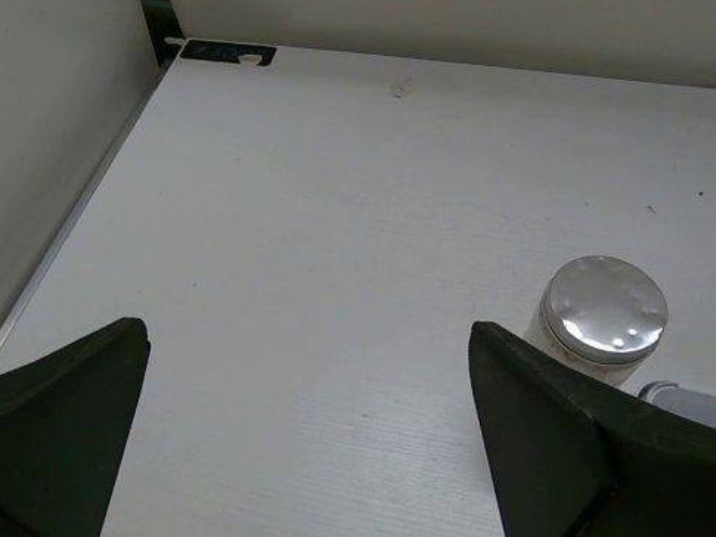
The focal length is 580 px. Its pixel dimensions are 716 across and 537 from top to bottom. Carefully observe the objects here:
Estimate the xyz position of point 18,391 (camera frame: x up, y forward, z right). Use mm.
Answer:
(-20, 91, -56)

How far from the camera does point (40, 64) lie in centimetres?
51.1

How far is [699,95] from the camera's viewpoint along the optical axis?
589mm

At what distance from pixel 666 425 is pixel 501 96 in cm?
56.3

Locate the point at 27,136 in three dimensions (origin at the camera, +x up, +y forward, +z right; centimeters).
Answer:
(12.1, 50.9, -30.2)

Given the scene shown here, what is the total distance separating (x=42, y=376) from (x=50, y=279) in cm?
45.0

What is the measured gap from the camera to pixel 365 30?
0.64m

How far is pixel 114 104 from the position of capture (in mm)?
635

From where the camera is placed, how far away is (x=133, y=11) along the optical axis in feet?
2.11

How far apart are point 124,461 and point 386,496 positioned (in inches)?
7.36

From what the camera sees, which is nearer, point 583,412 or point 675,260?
point 583,412

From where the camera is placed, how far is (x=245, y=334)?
45.9 centimetres

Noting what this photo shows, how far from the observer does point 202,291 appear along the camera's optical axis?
482mm

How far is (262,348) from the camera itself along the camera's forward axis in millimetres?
451

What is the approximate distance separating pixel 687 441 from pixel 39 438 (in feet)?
0.32

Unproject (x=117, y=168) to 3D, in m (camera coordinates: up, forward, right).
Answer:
(0.100, 0.565, -0.241)

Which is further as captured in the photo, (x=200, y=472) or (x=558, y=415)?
(x=200, y=472)

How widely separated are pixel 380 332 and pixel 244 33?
0.42 metres

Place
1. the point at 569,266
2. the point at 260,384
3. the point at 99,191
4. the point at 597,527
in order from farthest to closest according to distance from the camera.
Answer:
the point at 99,191
the point at 260,384
the point at 569,266
the point at 597,527

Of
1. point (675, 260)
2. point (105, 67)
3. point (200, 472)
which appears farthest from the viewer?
point (105, 67)

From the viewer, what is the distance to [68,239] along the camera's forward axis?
0.52 metres

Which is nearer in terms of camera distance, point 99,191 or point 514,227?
point 514,227

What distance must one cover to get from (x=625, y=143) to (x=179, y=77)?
469 mm
